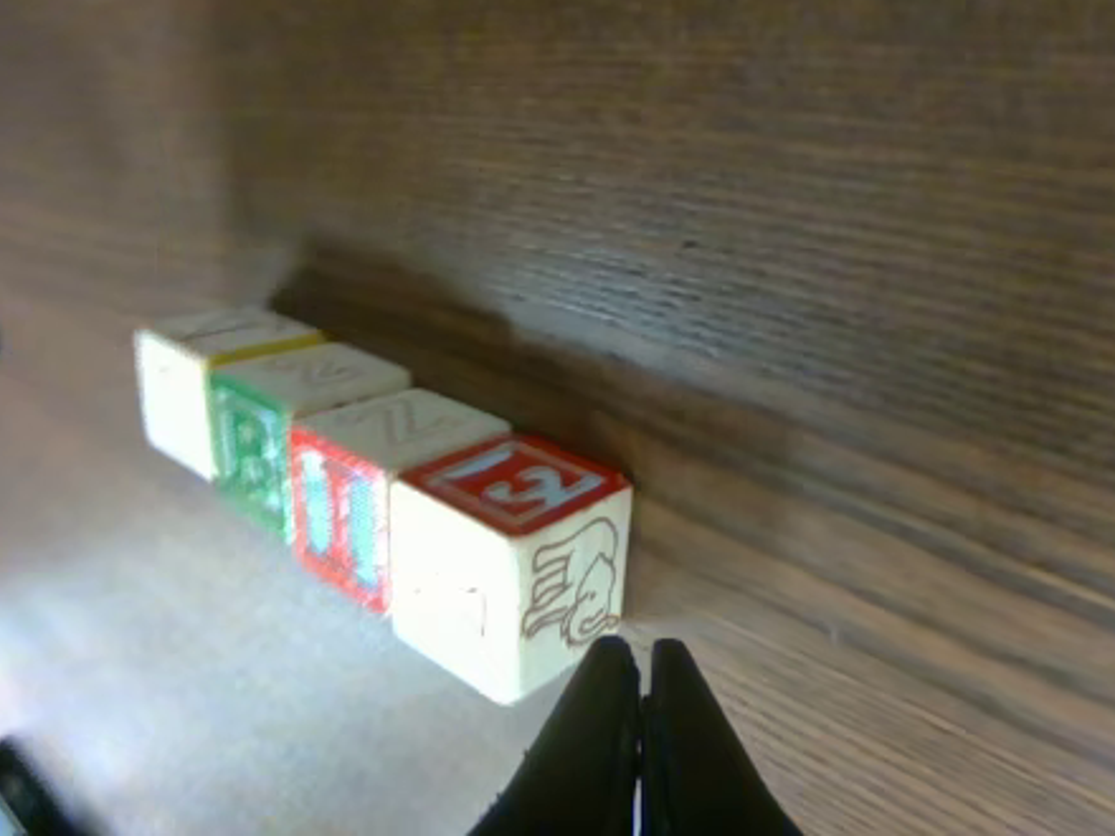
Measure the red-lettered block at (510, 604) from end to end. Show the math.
Actual size ≈ 4.5 cm
Endpoints: (510, 439), (510, 703)
Size in pixels = 703 − 439 = 264 px
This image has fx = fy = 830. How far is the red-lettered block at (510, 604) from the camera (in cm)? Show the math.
Depth = focal length × actual size / size in pixels = 830 × 4.5 / 264 = 14.1 cm
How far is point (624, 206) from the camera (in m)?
0.134
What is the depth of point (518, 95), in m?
0.143
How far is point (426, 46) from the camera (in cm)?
15.4
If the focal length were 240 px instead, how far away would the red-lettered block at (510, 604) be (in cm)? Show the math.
Depth = focal length × actual size / size in pixels = 240 × 4.5 / 264 = 4.1 cm
